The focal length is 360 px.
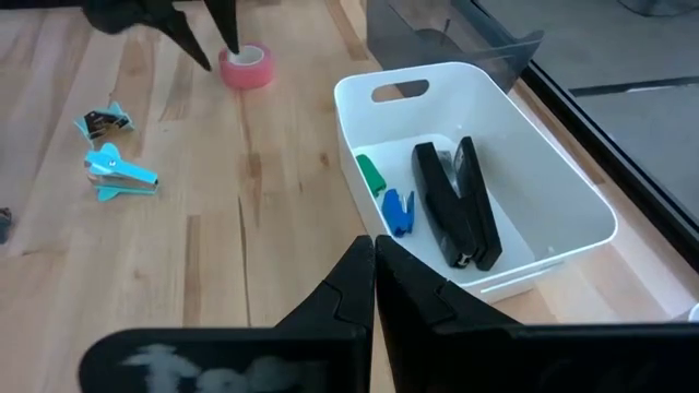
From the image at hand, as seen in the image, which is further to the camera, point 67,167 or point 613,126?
point 613,126

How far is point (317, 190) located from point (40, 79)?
0.359 meters

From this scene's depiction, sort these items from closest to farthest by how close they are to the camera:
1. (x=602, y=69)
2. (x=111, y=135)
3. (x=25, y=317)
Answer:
(x=25, y=317)
(x=111, y=135)
(x=602, y=69)

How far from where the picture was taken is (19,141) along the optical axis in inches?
13.50

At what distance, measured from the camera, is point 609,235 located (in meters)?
0.209

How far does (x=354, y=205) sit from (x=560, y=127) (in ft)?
0.872

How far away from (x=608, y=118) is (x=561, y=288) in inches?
80.50

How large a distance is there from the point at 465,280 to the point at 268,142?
22.7 cm

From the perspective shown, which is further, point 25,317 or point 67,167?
point 67,167

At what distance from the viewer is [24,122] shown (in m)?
0.359

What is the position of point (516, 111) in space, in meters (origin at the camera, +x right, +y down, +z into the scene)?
(0.134, -0.068, 0.282)

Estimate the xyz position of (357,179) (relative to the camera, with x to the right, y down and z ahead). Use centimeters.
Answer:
(0.8, -1.4, 28.3)

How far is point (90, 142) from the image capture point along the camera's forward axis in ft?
1.134

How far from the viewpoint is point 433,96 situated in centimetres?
33.6

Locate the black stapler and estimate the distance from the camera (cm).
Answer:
[458,218], 27.3 cm

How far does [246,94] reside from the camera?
1.332 ft

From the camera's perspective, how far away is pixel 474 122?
13.11 inches

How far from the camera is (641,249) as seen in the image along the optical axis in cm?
30.4
